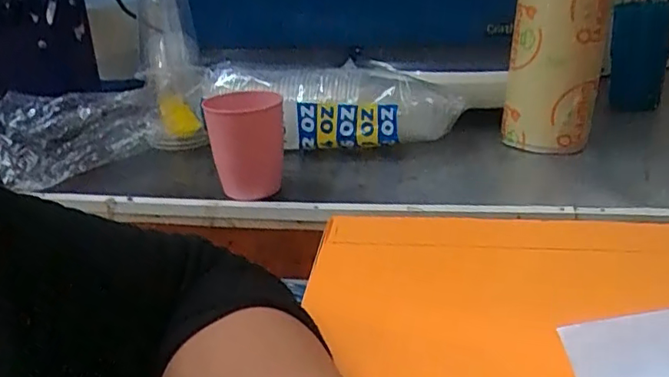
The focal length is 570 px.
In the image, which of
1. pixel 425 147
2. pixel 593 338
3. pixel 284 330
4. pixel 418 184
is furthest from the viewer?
pixel 425 147

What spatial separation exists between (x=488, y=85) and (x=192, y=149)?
0.367 meters

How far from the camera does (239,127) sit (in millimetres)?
517

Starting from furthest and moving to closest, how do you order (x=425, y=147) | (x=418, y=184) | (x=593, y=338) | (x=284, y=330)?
(x=425, y=147) > (x=418, y=184) > (x=593, y=338) > (x=284, y=330)

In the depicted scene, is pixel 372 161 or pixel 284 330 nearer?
pixel 284 330

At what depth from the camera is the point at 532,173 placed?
1.980ft

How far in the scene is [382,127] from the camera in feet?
2.085

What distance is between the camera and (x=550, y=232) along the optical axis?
466 mm

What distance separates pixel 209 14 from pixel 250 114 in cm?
57.4

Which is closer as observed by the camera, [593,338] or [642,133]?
[593,338]

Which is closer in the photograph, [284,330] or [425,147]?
[284,330]

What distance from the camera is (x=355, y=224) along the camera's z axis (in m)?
0.500

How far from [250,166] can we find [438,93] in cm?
22.1

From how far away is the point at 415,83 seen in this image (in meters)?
0.643

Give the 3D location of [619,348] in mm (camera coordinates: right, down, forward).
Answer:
(163, 92, 328)

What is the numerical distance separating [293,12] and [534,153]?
0.471 meters

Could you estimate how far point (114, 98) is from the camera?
66.6 centimetres

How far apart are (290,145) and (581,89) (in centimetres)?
32.0

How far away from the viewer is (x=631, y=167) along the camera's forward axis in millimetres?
578

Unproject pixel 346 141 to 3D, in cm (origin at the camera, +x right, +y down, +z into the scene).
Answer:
(1.3, -5.3, 64.7)

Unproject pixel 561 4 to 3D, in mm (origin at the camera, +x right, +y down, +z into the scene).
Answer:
(212, -172, 536)

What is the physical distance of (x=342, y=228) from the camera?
0.497 m

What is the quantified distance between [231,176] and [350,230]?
141mm
